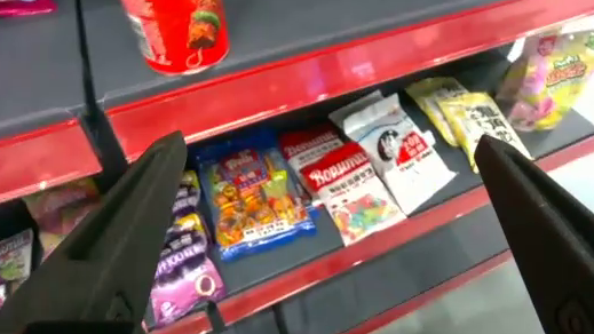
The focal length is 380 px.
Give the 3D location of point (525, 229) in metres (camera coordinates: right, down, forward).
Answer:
(0.060, 0.016, 0.096)

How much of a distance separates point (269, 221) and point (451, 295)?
87.5cm

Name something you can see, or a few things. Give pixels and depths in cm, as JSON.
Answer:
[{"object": "white packet", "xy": [398, 151], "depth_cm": 70.0}, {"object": "red-and-white packet", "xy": [339, 180], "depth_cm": 66.6}, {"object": "yellow packet", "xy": [472, 122], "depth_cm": 77.1}, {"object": "blue packet", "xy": [248, 198], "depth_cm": 65.2}]

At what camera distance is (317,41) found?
0.290 m

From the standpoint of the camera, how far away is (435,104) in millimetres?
809

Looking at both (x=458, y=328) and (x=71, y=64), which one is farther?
(x=458, y=328)

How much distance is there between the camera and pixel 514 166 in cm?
10.5

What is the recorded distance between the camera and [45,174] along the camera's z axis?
0.255 meters

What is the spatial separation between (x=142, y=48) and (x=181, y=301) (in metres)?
0.419

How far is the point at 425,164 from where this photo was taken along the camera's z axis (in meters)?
0.699

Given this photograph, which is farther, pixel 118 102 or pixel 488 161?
pixel 118 102

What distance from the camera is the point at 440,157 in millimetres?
744

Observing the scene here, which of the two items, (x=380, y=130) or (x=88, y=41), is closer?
(x=88, y=41)

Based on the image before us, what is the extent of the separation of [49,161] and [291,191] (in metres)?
0.444

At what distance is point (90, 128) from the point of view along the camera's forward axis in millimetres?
264

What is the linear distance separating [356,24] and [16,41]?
28.3cm

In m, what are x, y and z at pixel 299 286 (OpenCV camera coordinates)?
(0.005, 0.198, 0.617)

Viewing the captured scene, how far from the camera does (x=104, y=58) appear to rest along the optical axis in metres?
0.289
